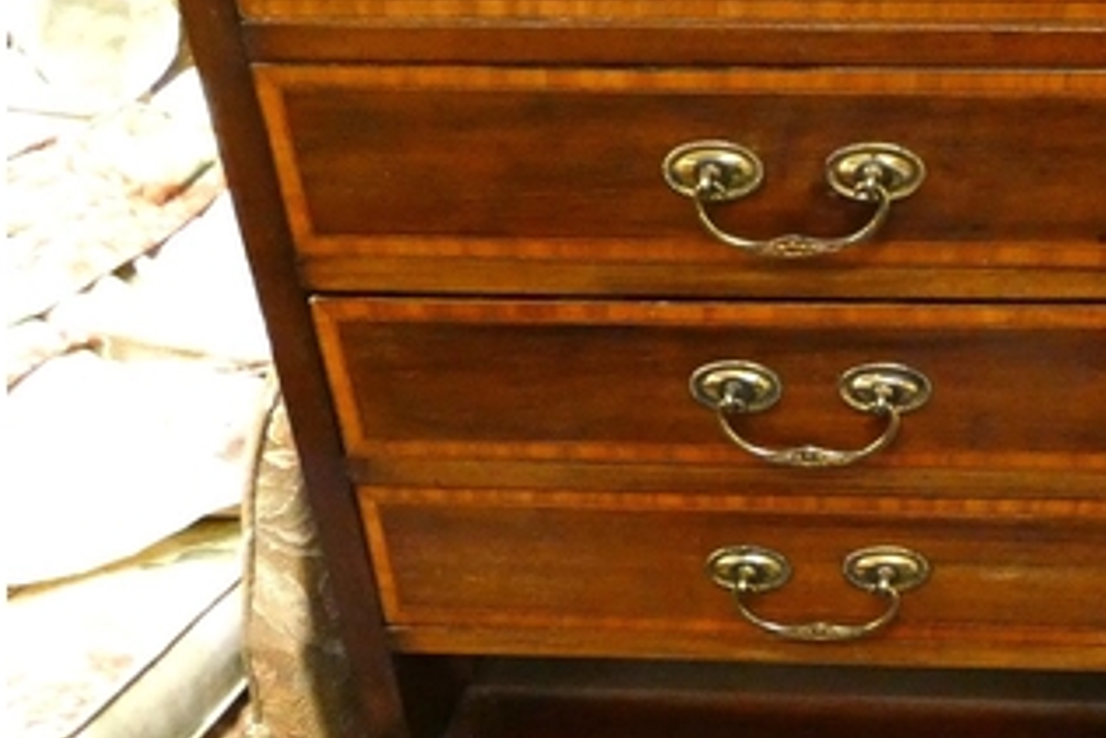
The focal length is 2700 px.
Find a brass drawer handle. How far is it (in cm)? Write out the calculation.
Position in the image: (747, 176)
Edge pixels: (666, 180), (915, 190)
Span in the image = sqrt((915 - 666)^2 + (190 - 180)^2) = 249 px
True span: about 9.9 cm
Distance from the camera = focal length * true span / span in the image = 2700 * 9.9 / 249 = 107.3 cm
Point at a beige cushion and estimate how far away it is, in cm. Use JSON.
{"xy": [117, 683], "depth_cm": 128.1}
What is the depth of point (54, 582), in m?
1.31
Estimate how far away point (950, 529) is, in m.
1.16
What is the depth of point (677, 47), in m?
1.06
